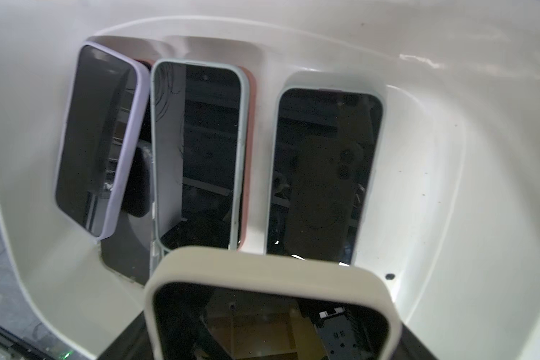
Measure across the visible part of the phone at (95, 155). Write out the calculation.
True size: about 14.9 cm
Edges: (80, 225), (118, 53)
Size in pixels = sqrt((118 - 80)^2 + (225 - 53)^2) = 176 px
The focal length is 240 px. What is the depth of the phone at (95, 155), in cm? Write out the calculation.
Depth = focal length * true size / size in pixels = 240 * 14.9 / 176 = 20.3 cm
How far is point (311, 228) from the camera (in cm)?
18.8
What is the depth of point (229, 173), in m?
0.180
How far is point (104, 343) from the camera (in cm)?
22.4
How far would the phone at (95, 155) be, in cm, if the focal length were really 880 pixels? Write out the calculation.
Depth = focal length * true size / size in pixels = 880 * 14.9 / 176 = 74.5 cm
